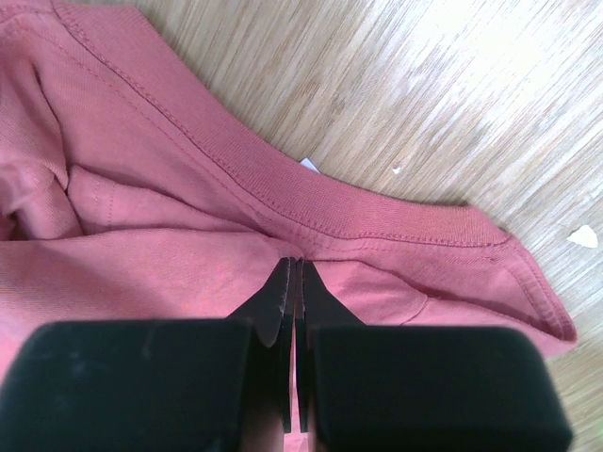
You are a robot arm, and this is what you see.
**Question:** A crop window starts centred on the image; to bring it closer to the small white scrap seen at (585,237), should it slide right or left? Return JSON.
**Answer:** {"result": "right"}

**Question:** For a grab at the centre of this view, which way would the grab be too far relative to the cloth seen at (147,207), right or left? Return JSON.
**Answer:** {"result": "right"}

